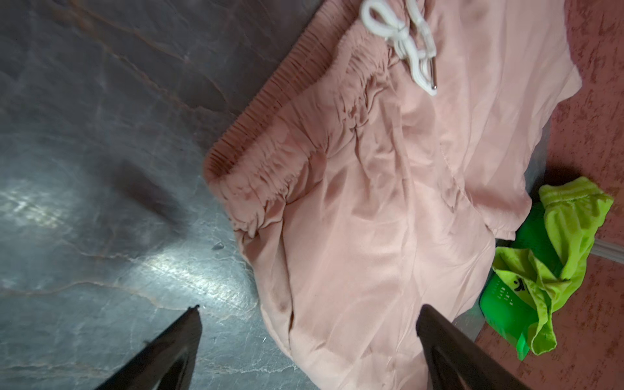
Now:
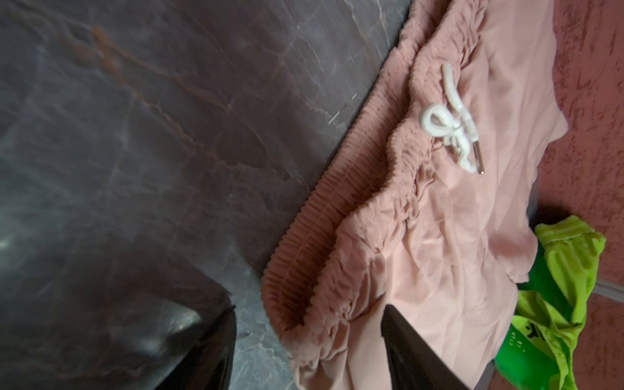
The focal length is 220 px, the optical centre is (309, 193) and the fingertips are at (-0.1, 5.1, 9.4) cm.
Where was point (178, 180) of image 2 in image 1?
[149, 119]
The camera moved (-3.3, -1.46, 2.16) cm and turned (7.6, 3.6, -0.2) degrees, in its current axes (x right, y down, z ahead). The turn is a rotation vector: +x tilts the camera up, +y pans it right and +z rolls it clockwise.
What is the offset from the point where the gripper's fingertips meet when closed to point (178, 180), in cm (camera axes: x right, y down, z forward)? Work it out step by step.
Match in image 1: (149, 119)
Lens distortion: small
With the camera's turn undone = (149, 119) rotated by (-7.6, -3.6, 0.2) degrees = (133, 147)
Disparity in x = 133 - 178 = -45 px
Pixels from centre = 133 - 309 = -176 px
Depth = (focal length * move right - pixels from centre * move ahead) / disparity = (220 * (-3.3) - (-176) * 2.16) / (-45) = (-726 - (-380.16)) / (-45) = -345.84 / (-45) = 7.7 cm
Right of the camera = (x - centre x) * depth / focal length = (178 - 309) * 7.7 / 220 = -4.6 cm
Down from the camera = (y - centre y) * depth / focal length = (180 - 193) * 7.7 / 220 = -0.5 cm
From the fingertips = (right, down, depth) - fingertips = (-4.6, -0.5, 7.7) - (-0.1, 5.1, 9.4) = (-4.5, -5.6, -1.7) cm
Is that point where the fingertips would close? no
